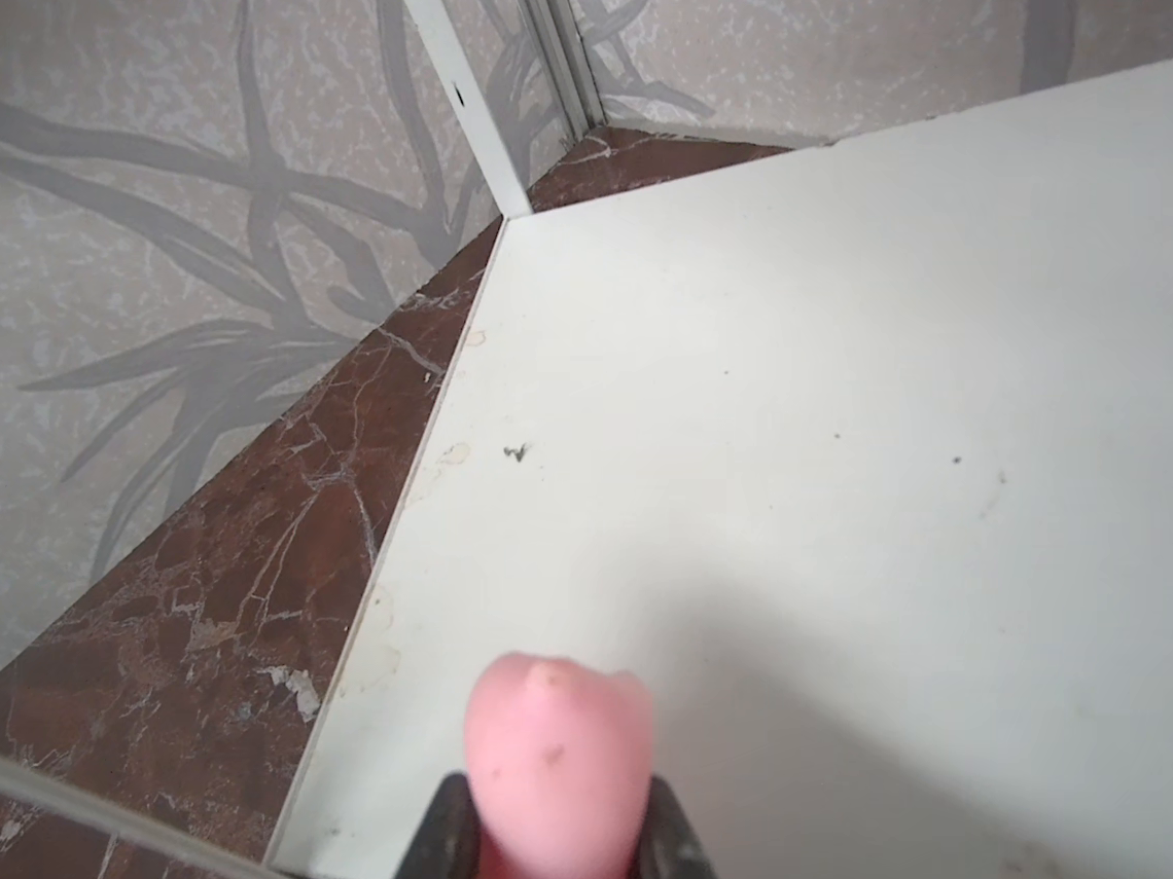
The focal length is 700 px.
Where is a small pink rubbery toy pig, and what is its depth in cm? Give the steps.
Position in the image: (560, 724)
Endpoints: (484, 839), (637, 836)
Apparent size = √((637 - 484)² + (839 - 836)²) = 153 px
Actual size ≈ 1.8 cm
Distance = focal length × actual size / apparent size = 700 × 1.8 / 153 = 8.2 cm
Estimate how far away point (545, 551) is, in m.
0.155
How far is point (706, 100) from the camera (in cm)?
59.3
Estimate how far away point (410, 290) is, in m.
0.657
